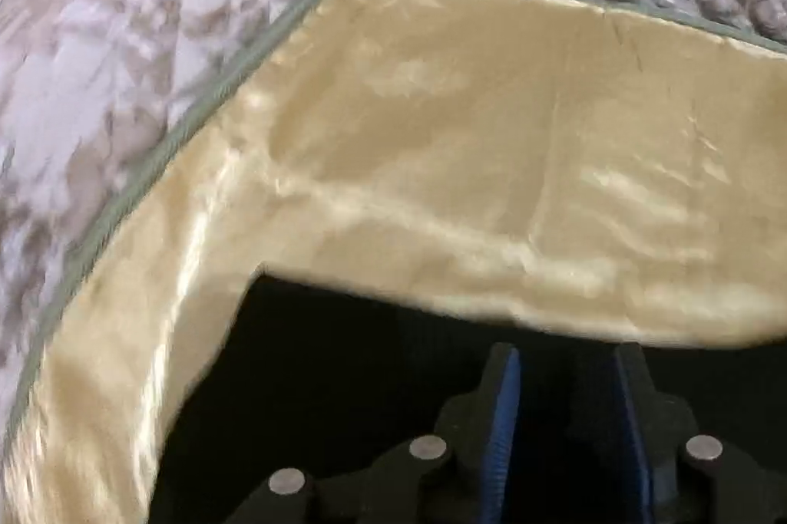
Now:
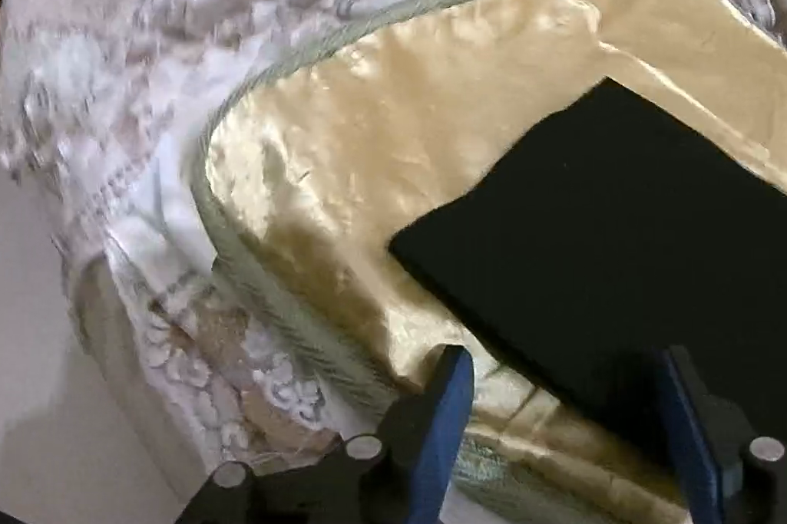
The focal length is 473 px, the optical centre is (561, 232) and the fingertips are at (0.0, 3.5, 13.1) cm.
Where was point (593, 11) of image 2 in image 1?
[256, 149]
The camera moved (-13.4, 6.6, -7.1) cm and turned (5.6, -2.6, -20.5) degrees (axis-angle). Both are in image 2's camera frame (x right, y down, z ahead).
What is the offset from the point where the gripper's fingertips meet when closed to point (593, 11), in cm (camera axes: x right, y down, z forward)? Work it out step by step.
Match in image 1: (256, 149)
Lens distortion: too large to triangulate
Depth ≈ 27.4 cm
Right of the camera ≈ 2.1 cm
Down from the camera ≈ -13.9 cm
From the fingertips = (right, down, depth) − fingertips = (2.1, -13.9, 27.4) − (0.0, 3.5, 13.1) = (2.1, -17.4, 14.3) cm
Between the fingers? no
